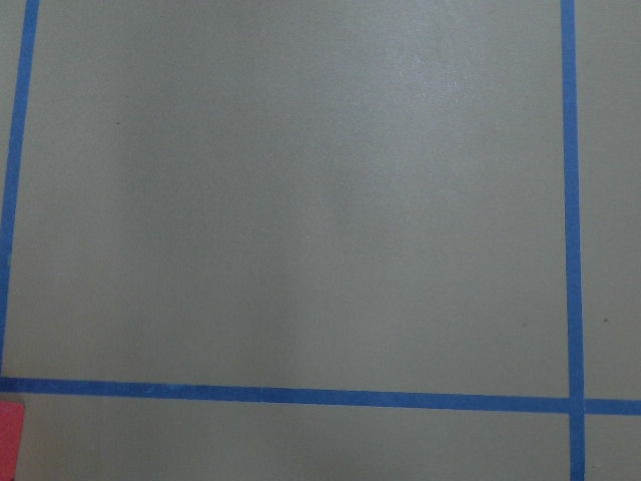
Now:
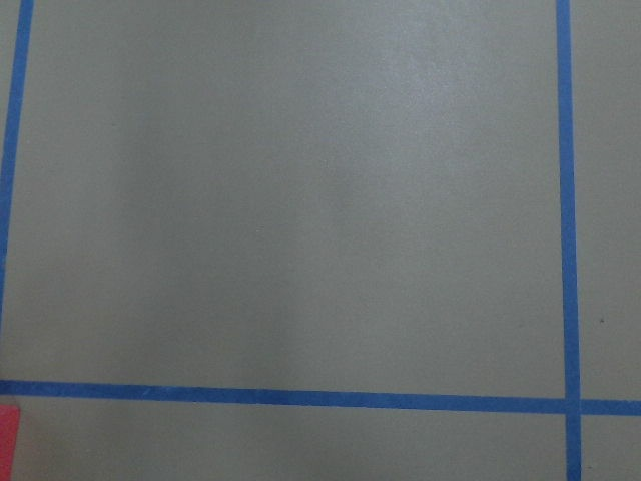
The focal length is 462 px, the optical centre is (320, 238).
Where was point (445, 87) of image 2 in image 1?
[449, 87]
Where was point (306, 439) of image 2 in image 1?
[310, 437]
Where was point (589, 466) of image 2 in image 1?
[593, 465]
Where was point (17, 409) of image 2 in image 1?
[22, 406]
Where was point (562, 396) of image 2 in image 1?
[566, 395]
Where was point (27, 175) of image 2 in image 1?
[32, 173]
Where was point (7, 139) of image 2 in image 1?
[12, 137]
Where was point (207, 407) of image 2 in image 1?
[212, 405]
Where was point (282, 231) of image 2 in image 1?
[287, 230]
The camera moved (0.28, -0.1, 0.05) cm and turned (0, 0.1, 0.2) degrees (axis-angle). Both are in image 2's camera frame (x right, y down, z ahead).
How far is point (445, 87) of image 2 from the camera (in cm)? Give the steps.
Match in image 1: (449, 87)
Lens distortion: small
Corrected for the turn = (449, 87) rotated by (0, -0.1, -0.2) degrees = (448, 87)
Shift in x = 448 - 445 = 3 px, too small to triangulate
Depth by eye ~ 33.5 cm
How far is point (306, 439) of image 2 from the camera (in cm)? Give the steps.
Match in image 1: (310, 437)
Lens distortion: small
Corrected for the turn = (310, 437) rotated by (0, -0.1, -0.2) degrees = (310, 437)
Shift in x = 310 - 306 = 4 px, too small to triangulate
Depth by eye ~ 30.9 cm
